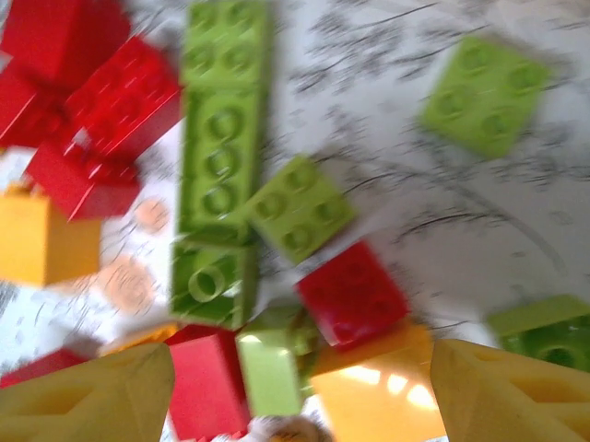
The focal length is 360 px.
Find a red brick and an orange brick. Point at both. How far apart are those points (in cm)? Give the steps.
Red brick: at (350, 294), depth ≈ 13.4 cm
Orange brick: at (378, 387), depth ≈ 12.2 cm
Difference in the image plane ≈ 3.1 cm
Depth difference = 13.4 - 12.2 = 1.2 cm
Distance = sqrt(difference in the image plane^2 + depth difference^2) = sqrt(3.1^2 + 1.2^2) = 3.3 cm
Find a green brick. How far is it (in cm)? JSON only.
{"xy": [272, 373], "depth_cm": 13.0}
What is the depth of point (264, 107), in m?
0.153
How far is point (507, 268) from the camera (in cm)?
13.7
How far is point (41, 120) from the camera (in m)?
0.159
